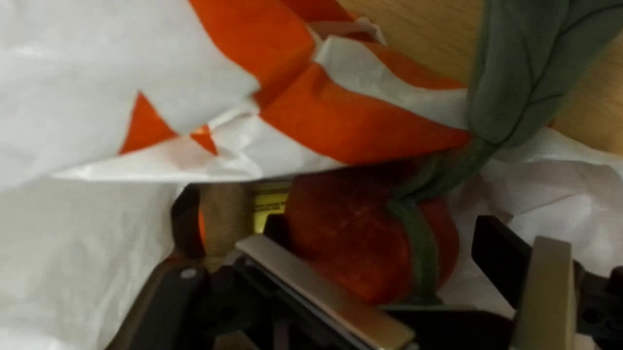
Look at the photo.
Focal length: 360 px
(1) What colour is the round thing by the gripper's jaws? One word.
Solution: Red
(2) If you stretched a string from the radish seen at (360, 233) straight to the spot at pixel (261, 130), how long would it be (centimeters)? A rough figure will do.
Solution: roughly 6 cm
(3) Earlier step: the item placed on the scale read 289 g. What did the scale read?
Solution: 289 g
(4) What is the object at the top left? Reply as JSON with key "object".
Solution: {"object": "plastic bag"}
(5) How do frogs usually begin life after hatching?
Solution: Most frogs hatch as tadpoles that live in water.
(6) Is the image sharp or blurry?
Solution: Somewhat blurry
